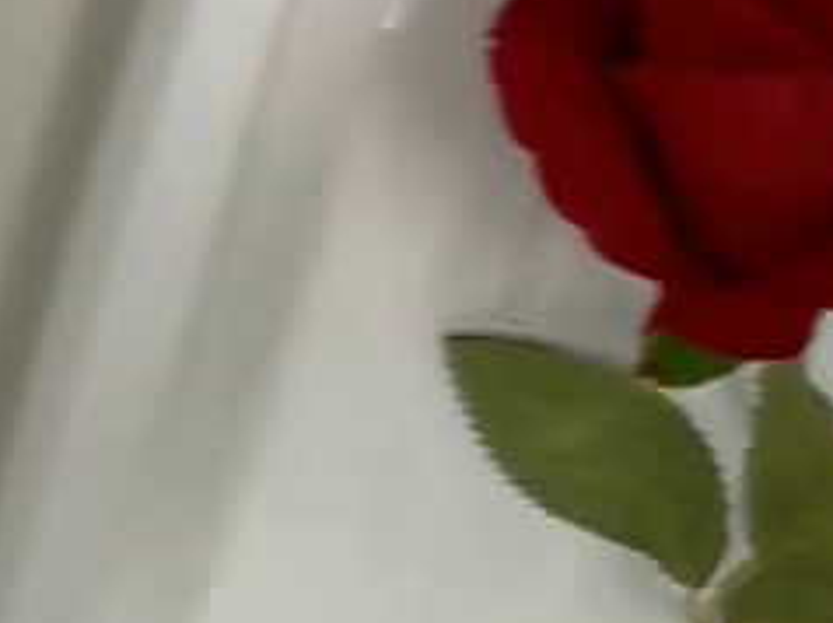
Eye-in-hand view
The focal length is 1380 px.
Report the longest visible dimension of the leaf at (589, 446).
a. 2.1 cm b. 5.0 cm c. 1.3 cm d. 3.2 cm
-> b
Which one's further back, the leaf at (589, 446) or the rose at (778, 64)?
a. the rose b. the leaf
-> b
